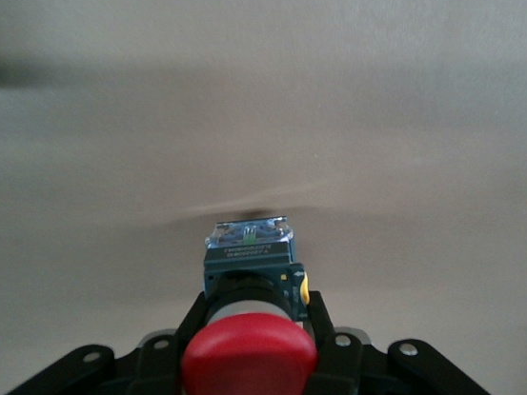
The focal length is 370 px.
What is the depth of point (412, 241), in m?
0.202
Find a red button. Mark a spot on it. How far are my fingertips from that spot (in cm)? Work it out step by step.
Where the fingertips would meet: at (260, 312), depth ~ 16.4 cm
Red button: at (254, 354), depth ~ 9.6 cm
Forward = object depth - fingertip depth = 9.6 - 16.4 = -6.8 cm
Right of the fingertips ~ 0.3 cm
Down from the fingertips ~ -1.5 cm
Straight-line distance = sqrt(forward**2 + right**2 + down**2) = sqrt((-6.8)**2 + 0.3**2 + (-1.5)**2) = 7.0 cm
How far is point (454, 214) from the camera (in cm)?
20.0
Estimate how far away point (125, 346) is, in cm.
20.1
